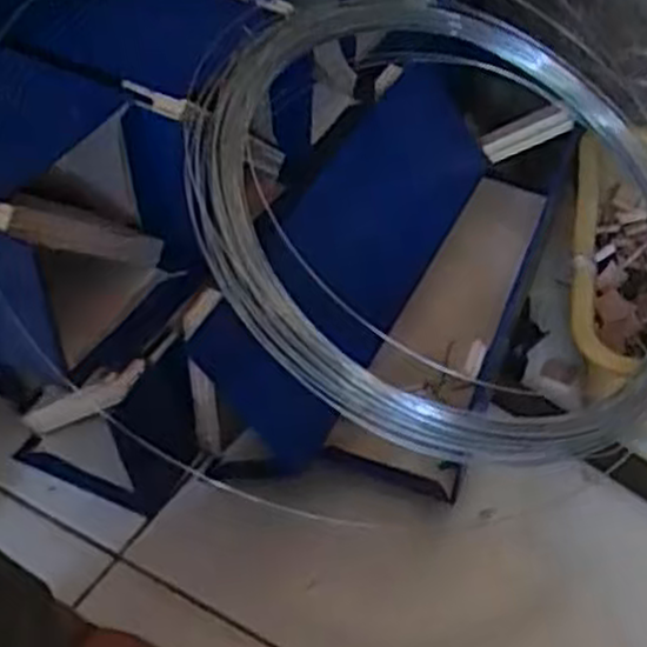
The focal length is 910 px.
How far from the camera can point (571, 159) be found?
73.3 centimetres

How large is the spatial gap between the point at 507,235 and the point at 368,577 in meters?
0.316

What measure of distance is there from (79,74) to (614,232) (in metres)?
0.425

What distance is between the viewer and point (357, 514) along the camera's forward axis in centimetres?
64.6

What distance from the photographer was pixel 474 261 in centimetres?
76.3

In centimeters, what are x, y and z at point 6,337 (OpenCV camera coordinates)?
(-17.5, 0.8, 54.7)

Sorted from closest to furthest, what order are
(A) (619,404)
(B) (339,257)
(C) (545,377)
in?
(A) (619,404), (B) (339,257), (C) (545,377)

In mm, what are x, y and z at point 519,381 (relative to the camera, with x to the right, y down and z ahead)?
(160, 47, 719)

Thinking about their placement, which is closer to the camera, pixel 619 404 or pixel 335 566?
pixel 619 404

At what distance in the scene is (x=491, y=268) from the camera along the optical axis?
76.6cm

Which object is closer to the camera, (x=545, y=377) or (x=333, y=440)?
(x=333, y=440)

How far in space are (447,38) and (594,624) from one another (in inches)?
16.97

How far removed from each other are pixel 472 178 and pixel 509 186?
0.049 m

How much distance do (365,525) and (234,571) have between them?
0.311ft

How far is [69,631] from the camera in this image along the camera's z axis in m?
0.323

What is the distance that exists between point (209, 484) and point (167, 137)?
0.233 m

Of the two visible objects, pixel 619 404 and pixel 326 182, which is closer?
pixel 619 404

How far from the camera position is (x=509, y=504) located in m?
0.643

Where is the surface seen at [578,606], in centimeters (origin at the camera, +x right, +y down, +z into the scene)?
(18.0, 19.9, 61.9)

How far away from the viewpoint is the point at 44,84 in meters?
0.541

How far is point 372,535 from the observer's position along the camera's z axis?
647 mm

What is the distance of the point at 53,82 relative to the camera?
1.782ft

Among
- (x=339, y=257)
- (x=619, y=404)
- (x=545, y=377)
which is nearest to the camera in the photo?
(x=619, y=404)
